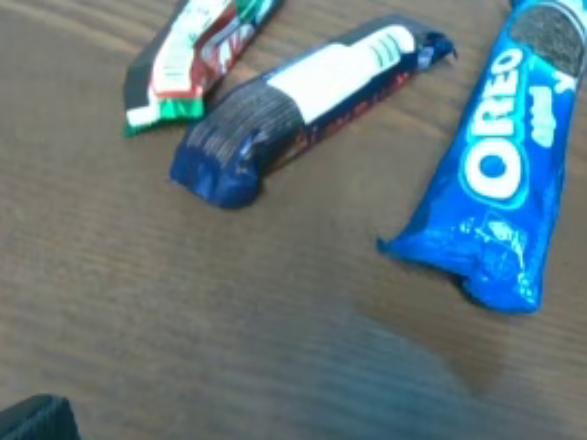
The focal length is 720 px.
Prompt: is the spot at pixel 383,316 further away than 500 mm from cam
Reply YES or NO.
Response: NO.

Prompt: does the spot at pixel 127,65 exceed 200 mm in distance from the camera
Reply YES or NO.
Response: YES.

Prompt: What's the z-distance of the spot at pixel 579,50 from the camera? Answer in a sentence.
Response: The depth at the spot at pixel 579,50 is 303 mm.

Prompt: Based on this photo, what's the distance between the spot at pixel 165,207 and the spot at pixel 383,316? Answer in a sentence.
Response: Measured in 3D, the distance from the spot at pixel 165,207 to the spot at pixel 383,316 is 87 mm.

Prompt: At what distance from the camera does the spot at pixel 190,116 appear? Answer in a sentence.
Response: The camera is separated from the spot at pixel 190,116 by 282 mm.

